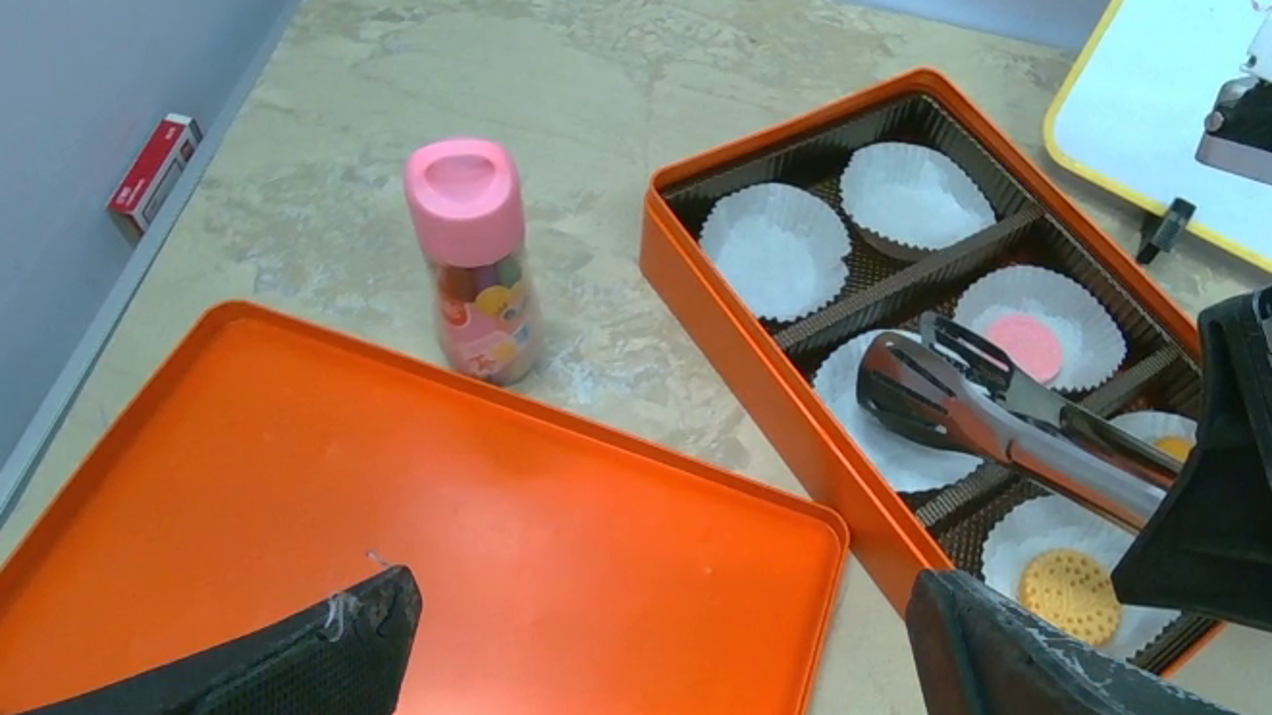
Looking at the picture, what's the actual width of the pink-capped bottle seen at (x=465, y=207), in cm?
It measures about 3.6 centimetres.
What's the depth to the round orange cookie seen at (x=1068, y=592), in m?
The depth is 0.381 metres.
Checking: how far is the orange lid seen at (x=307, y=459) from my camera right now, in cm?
Maybe 37.2 centimetres.
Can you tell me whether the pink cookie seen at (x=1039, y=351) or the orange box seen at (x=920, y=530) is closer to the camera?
The orange box is closest.
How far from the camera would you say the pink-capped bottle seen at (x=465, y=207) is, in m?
0.301 metres, roughly.
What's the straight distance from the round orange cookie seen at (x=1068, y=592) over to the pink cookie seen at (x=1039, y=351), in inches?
5.3 inches or so.
